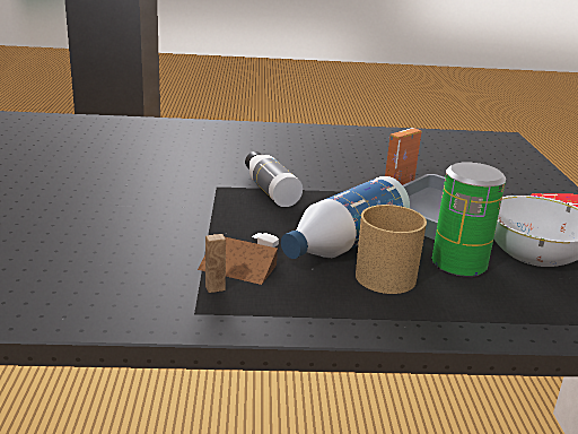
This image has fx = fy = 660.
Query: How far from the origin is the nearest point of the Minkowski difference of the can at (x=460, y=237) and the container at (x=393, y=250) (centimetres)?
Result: 3.2
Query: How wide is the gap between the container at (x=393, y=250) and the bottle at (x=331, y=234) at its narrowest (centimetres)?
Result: 1.4
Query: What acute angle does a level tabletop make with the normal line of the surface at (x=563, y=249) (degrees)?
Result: 7
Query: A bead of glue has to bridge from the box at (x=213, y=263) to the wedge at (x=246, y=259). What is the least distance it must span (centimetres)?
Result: 1.8
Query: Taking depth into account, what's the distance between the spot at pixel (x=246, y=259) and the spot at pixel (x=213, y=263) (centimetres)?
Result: 6.8
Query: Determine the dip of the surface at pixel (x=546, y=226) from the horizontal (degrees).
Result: 50
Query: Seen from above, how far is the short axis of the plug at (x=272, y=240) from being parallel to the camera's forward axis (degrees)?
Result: 33
